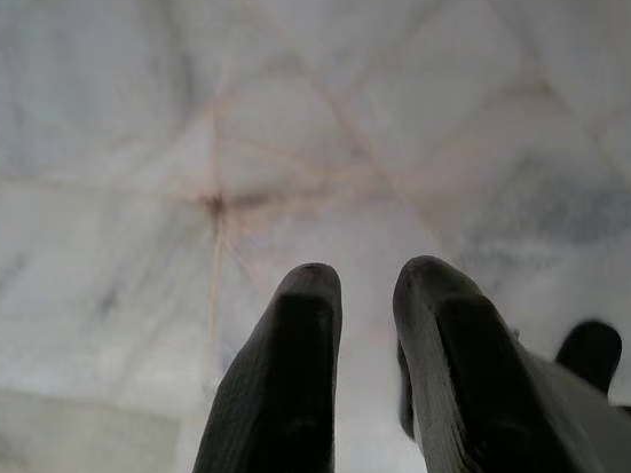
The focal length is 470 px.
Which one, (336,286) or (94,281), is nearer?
(336,286)

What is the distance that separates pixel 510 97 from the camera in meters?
0.636

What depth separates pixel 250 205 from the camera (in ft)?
2.246

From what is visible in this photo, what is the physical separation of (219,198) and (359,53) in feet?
0.954

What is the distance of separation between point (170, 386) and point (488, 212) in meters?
0.522

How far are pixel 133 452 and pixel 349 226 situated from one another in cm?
46.4

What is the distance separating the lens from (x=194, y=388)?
26.97 inches

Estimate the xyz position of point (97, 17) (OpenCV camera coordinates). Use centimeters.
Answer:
(-36.5, -36.7, 80.3)

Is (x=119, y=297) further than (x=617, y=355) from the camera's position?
Yes

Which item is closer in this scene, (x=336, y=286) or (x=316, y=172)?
(x=336, y=286)

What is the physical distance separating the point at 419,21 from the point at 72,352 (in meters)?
0.707

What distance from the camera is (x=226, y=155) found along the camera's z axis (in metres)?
0.694

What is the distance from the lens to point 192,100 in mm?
709

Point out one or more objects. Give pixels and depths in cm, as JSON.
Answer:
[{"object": "floor", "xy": [137, 146], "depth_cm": 72.3}]

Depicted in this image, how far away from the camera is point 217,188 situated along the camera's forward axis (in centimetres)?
69.4

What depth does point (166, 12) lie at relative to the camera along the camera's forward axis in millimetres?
743

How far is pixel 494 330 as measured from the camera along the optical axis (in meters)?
0.067

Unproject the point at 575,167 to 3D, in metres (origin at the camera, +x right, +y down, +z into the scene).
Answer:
(0.353, -0.094, 0.620)
